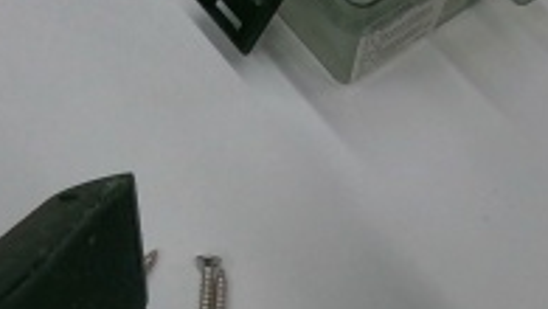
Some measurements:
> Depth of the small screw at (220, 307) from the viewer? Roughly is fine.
16 cm
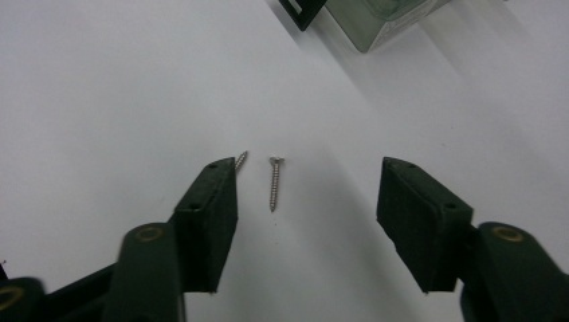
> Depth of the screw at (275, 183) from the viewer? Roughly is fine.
13 cm
